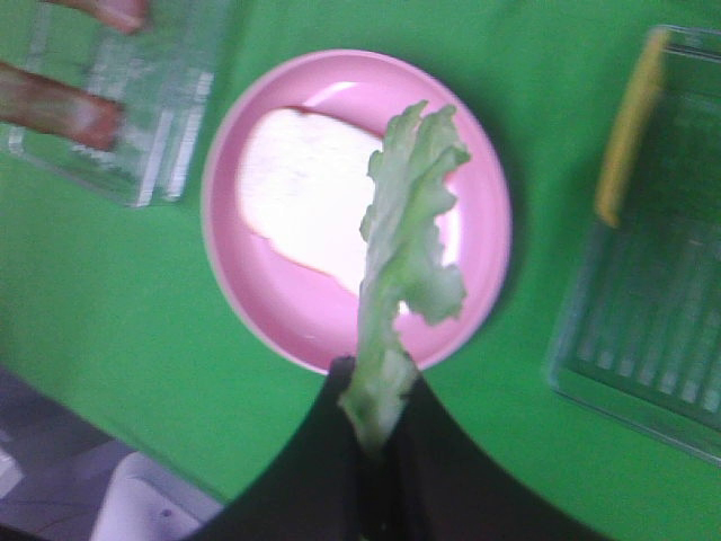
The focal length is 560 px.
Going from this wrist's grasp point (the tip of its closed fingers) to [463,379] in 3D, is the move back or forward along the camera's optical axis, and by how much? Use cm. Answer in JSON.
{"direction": "forward", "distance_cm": 25.1}

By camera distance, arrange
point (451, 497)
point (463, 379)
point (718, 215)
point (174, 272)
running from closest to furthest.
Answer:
point (451, 497)
point (718, 215)
point (463, 379)
point (174, 272)

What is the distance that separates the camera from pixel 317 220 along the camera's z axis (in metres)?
0.38

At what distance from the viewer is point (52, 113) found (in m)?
0.42

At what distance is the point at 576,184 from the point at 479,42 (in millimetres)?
112

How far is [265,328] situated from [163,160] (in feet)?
0.55

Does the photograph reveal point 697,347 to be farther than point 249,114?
No

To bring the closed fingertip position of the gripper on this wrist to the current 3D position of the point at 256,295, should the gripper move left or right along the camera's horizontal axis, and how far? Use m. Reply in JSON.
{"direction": "left", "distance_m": 0.075}

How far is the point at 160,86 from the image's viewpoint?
1.493ft

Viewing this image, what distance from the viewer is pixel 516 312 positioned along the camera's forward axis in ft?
1.18

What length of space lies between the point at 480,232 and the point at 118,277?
0.30 metres

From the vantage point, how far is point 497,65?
36.7 cm

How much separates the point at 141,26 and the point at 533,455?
17.08 inches

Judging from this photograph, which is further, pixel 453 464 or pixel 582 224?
pixel 582 224

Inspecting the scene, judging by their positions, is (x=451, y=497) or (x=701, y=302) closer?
(x=451, y=497)

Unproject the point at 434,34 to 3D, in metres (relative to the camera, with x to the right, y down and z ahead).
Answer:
(0.050, -0.145, 0.381)

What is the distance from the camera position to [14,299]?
513 millimetres

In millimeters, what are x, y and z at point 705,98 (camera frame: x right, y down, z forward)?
(198, -87, 327)

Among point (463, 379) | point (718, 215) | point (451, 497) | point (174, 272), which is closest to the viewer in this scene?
point (451, 497)

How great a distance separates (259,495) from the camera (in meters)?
0.07

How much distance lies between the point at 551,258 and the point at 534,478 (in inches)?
5.40

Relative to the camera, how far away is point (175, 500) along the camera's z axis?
703mm

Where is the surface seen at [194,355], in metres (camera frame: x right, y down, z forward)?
(-0.131, 0.083, 0.446)

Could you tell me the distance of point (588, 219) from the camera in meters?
0.35

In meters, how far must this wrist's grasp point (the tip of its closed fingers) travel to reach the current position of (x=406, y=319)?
0.26

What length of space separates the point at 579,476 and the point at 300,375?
0.640 feet

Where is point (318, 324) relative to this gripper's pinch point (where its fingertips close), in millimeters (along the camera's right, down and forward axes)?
(-30, 22, 280)
